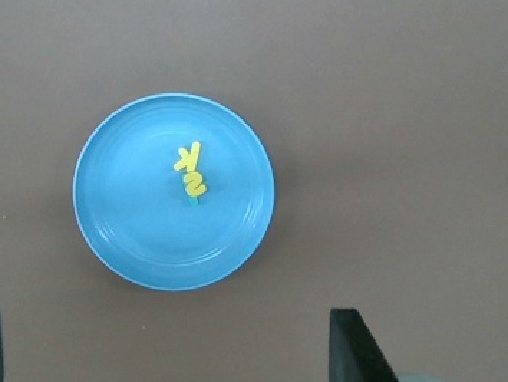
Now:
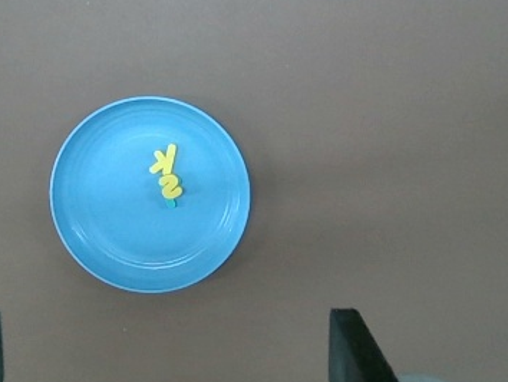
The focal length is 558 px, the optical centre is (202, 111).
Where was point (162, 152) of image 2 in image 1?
[187, 150]
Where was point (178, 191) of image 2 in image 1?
[202, 189]
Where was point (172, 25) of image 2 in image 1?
[199, 22]
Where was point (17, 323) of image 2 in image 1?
[35, 322]
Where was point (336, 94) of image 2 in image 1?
[360, 94]
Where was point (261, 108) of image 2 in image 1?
[286, 107]
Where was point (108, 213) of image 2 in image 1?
[130, 210]
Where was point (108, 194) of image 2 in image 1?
[130, 191]
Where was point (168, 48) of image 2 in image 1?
[194, 45]
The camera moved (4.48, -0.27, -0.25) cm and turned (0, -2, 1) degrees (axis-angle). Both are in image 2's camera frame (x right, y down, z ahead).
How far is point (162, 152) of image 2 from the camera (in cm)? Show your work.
In image 1: (187, 150)
Lens distortion: small
Without the rotation = (187, 150) rotated by (0, 2, -1) degrees = (207, 150)
Disparity in x = 207 - 162 = 45 px
Pixels from centre = 207 - 202 = 5 px
Depth = (focal length * move right - pixels from centre * move ahead) / disparity = (558 * 4.48 - 5 * (-0.25)) / 45 = (2499.84 - (-1.25)) / 45 = 2501.09 / 45 = 55.6 cm
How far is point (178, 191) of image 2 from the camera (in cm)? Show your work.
In image 1: (202, 189)
Lens distortion: small
Without the rotation = (202, 189) rotated by (0, 2, -1) degrees = (223, 189)
Disparity in x = 223 - 178 = 45 px
Pixels from centre = 223 - 202 = 21 px
Depth = (focal length * move right - pixels from centre * move ahead) / disparity = (558 * 4.48 - 21 * (-0.25)) / 45 = (2499.84 - (-5.25)) / 45 = 2505.09 / 45 = 55.7 cm
